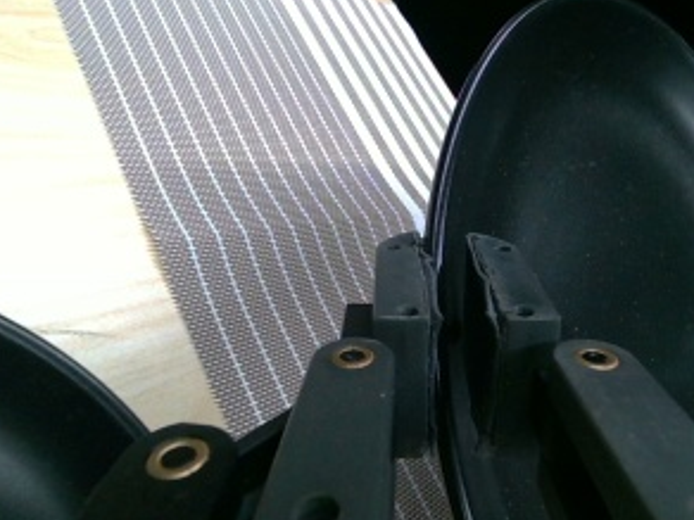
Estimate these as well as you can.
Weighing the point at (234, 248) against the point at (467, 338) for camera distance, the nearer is the point at (467, 338).
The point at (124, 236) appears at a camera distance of 20.2 centimetres.
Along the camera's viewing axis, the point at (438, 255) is 10.3 centimetres out.
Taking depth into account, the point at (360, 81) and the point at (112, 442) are 29.4 centimetres apart.
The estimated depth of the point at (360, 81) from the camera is 36.3 centimetres.
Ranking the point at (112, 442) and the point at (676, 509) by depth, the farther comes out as the point at (112, 442).
